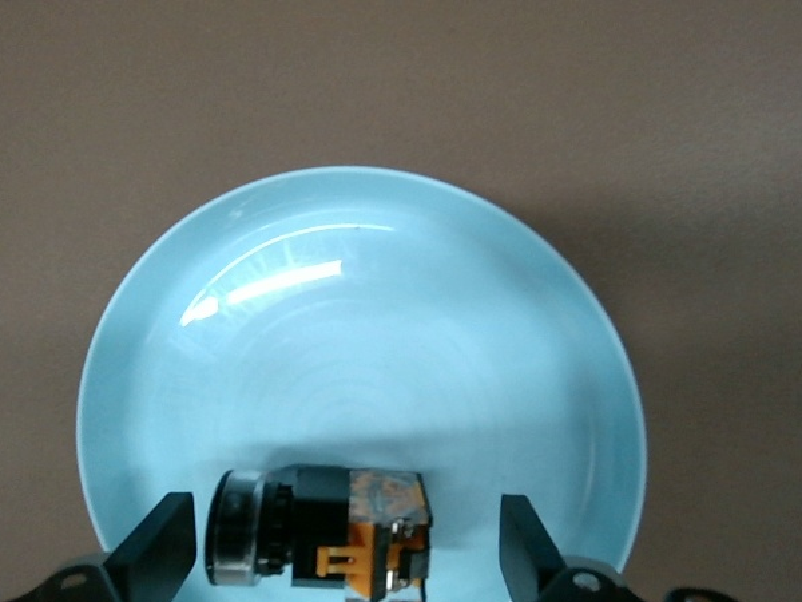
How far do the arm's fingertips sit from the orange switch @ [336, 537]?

0.013 meters

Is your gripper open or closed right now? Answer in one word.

Open

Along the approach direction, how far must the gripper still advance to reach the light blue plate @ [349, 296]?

0.017 meters

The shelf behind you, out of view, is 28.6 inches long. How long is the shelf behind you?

The shelf behind me is 28.6 inches long.

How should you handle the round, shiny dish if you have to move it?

Grip it gently by the rim and keep it level so that nothing on it slides off.

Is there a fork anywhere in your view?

No, there isn't.

